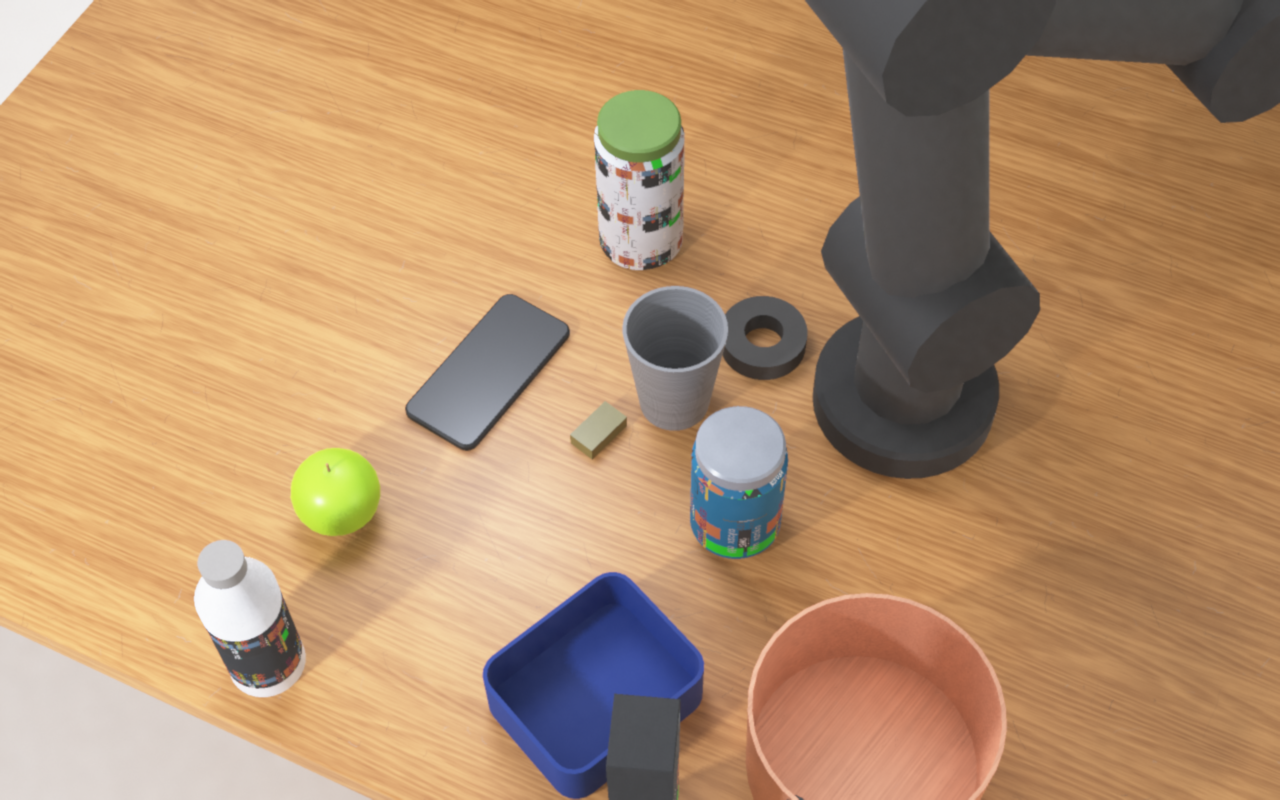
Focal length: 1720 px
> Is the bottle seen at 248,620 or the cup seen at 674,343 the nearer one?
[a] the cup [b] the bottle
[b]
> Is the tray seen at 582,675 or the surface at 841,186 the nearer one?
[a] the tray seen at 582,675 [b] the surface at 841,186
[a]
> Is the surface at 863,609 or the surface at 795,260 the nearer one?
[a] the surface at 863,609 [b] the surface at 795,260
[a]
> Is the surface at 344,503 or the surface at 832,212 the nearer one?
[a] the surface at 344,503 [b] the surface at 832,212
[a]
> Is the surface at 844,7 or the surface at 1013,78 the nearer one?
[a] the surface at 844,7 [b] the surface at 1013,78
[a]
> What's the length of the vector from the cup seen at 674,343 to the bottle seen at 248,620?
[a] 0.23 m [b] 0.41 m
[b]
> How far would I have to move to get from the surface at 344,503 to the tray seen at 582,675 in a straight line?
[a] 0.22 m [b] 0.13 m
[a]
